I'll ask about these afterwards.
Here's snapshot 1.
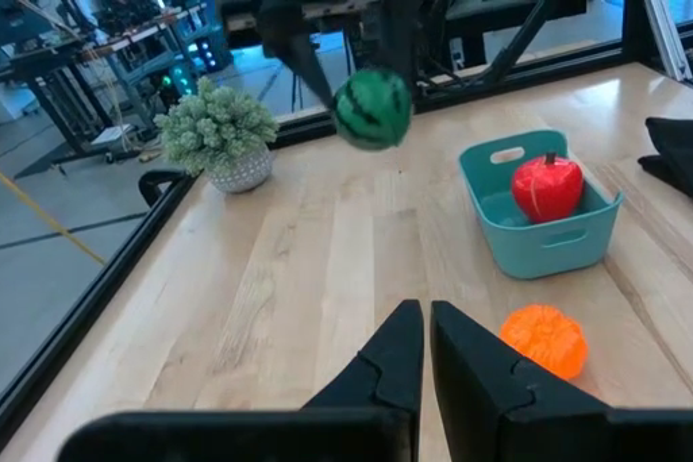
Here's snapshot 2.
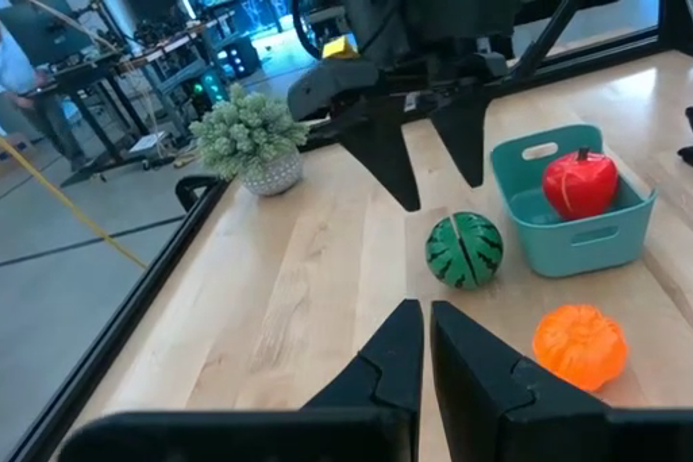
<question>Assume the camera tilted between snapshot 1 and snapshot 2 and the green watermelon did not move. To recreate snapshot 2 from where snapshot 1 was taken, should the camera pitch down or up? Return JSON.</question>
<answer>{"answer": "up"}</answer>
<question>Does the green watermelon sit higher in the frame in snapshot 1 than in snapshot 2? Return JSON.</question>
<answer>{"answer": "yes"}</answer>
